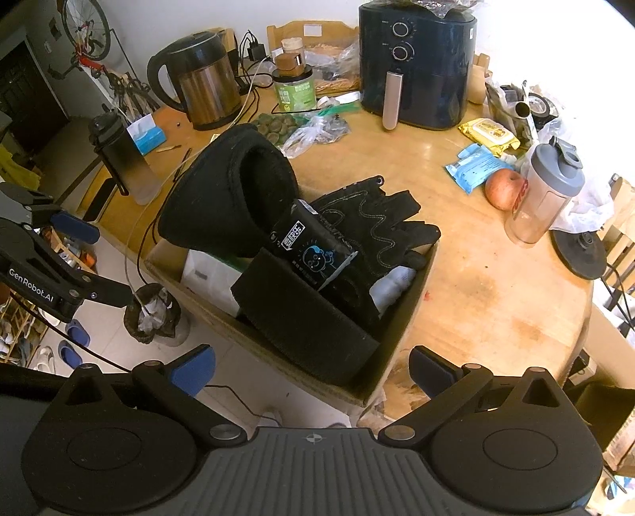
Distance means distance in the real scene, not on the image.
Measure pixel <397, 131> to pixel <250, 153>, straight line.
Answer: About 48.8 cm.
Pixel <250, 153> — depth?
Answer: About 25.3 cm.
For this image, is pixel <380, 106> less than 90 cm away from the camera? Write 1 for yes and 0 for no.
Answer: 1
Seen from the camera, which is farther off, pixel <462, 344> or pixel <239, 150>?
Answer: Pixel <462, 344>.
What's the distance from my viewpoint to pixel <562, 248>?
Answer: About 39.8 cm.
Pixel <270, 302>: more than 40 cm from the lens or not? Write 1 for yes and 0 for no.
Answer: 0
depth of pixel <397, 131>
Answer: About 60.9 cm.
